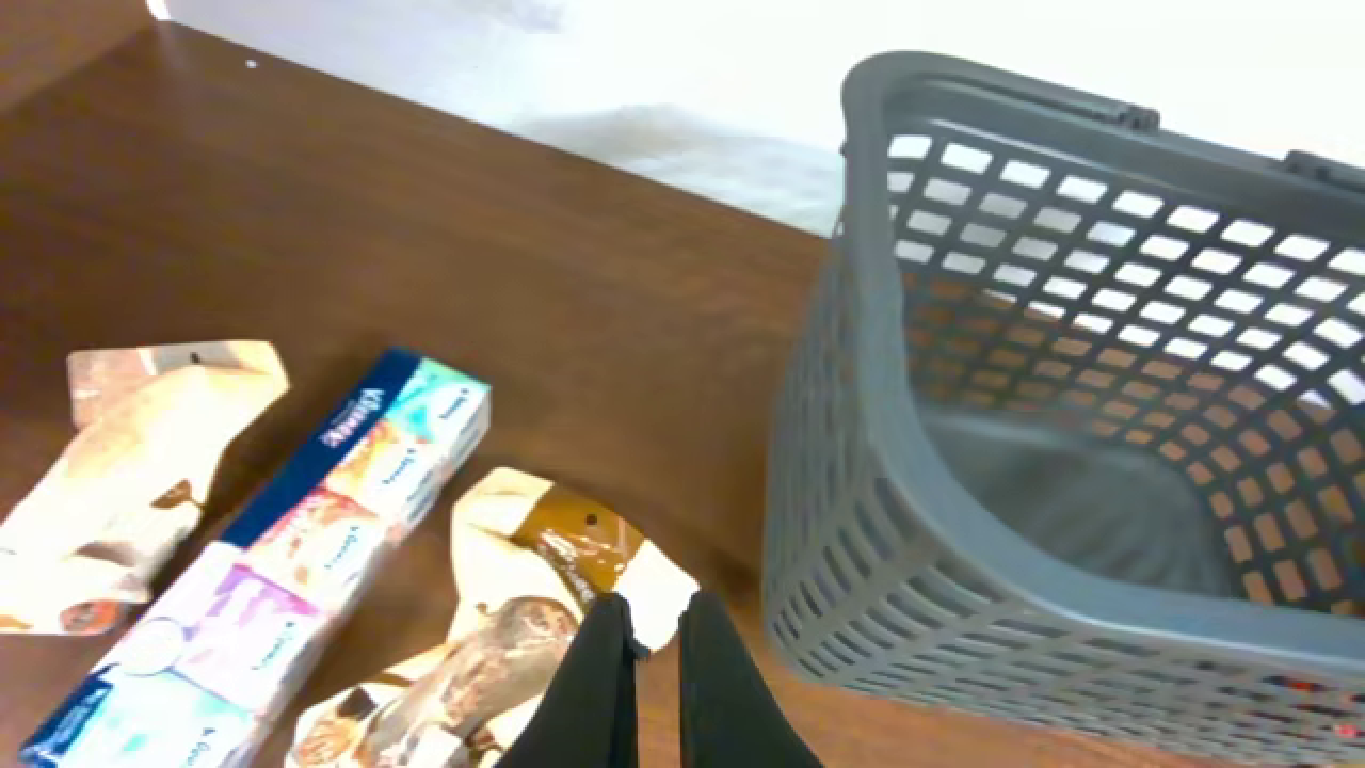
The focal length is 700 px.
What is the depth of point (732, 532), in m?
0.485
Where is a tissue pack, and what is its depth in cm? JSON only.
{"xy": [178, 702], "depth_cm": 31.2}
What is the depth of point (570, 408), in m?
0.517
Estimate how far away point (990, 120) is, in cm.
37.7
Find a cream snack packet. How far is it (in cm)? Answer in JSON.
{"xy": [547, 551], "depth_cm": 39.9}
